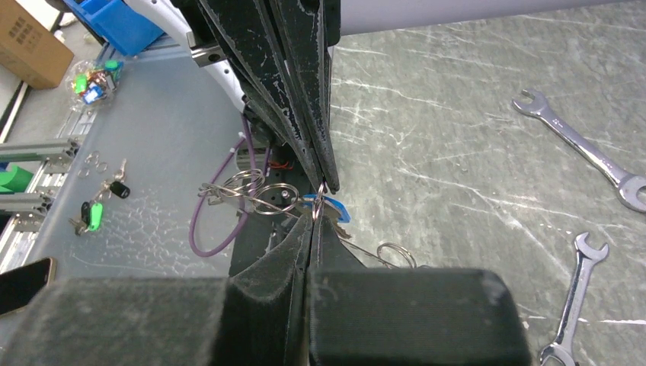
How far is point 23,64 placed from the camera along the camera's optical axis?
139.0 centimetres

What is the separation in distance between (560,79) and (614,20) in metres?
0.15

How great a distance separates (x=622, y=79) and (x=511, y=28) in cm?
18.5

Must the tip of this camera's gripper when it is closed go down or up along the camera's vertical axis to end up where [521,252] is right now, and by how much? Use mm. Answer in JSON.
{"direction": "down", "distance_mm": 69}

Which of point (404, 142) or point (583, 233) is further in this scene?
point (404, 142)

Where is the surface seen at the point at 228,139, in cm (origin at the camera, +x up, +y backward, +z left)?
(7.3, -58.1, 17.6)

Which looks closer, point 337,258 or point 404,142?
point 337,258

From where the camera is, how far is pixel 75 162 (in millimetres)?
638

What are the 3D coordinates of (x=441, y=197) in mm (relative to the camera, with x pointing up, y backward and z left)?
(-23, -458, -156)

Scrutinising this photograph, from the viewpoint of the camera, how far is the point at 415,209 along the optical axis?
45.8cm

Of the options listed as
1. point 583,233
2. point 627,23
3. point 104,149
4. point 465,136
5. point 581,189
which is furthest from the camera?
point 104,149

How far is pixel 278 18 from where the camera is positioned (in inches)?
4.65

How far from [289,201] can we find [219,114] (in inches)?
9.58

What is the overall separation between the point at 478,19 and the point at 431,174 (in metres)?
0.33

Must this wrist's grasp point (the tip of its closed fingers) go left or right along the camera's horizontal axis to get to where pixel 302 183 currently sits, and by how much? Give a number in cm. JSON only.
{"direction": "left", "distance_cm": 3.4}

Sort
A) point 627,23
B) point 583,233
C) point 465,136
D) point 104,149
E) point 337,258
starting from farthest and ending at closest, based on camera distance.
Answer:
1. point 104,149
2. point 627,23
3. point 465,136
4. point 583,233
5. point 337,258

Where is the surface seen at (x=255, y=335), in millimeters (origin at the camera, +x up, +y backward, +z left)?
(-22, -47, 10)

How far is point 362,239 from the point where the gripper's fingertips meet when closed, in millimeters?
315

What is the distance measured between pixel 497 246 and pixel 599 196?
0.15 m

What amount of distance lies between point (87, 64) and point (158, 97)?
7.83 inches

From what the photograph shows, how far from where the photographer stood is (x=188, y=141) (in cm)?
60.0

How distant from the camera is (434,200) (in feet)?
1.50

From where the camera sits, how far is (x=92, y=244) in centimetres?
54.2

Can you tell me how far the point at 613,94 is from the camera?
0.47m

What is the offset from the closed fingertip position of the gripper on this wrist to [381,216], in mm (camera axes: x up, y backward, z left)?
(-31, -314, -79)

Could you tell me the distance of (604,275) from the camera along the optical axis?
14.78 inches

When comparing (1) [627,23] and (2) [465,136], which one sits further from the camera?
(1) [627,23]
